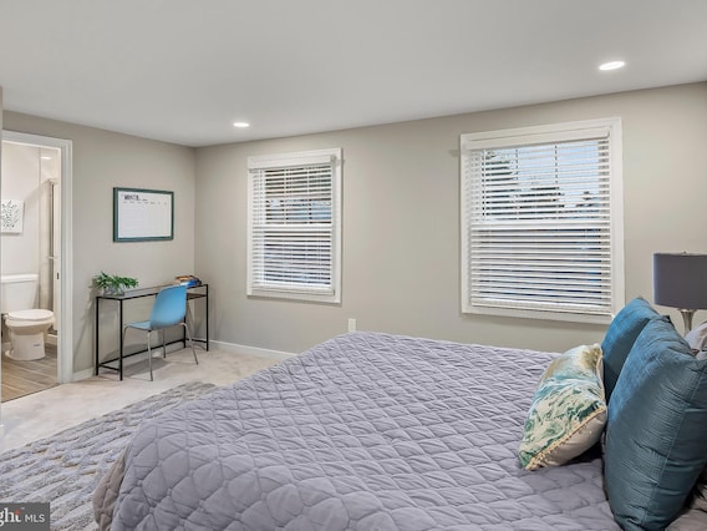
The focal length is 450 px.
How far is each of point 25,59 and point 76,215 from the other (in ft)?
6.19

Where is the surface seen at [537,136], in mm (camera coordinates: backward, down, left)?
(-3620, -1041, -1486)

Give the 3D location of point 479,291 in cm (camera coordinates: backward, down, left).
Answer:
(-394, 22, -111)

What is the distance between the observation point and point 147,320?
5.00 meters

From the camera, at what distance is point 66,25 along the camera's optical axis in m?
2.32

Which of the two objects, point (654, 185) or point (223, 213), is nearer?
point (654, 185)

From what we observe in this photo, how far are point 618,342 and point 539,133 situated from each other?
2.33 m

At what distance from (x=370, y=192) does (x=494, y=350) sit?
90.5 inches

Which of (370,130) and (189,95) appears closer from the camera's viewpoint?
(189,95)

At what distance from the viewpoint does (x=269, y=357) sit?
5070mm

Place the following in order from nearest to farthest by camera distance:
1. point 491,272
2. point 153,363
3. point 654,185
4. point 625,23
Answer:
point 625,23 < point 654,185 < point 491,272 < point 153,363

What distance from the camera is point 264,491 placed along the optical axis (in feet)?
4.20

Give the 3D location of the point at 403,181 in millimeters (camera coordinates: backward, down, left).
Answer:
(-4241, -791, -478)

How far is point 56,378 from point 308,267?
266cm

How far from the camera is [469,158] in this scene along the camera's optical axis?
154 inches

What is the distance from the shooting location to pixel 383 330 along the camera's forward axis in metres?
4.40

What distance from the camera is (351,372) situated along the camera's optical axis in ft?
7.52

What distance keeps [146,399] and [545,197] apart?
3.71 metres

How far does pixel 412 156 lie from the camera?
4185mm

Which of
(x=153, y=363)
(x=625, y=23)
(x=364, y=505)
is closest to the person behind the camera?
(x=364, y=505)

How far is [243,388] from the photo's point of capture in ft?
6.65

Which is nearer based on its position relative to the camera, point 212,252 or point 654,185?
point 654,185

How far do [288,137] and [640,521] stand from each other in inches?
178
